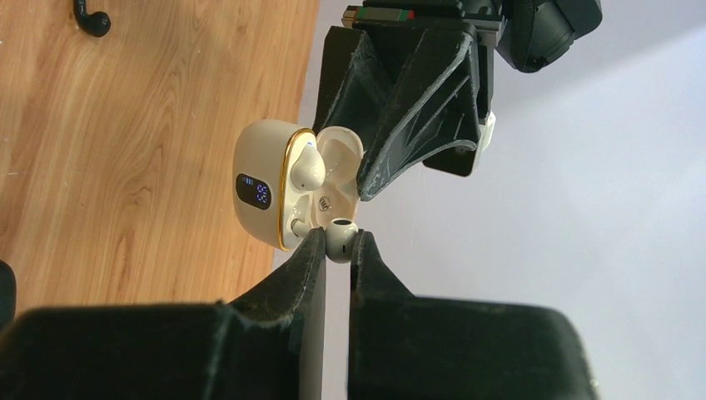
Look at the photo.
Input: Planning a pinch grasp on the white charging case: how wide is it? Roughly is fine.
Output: About 0.05 m.
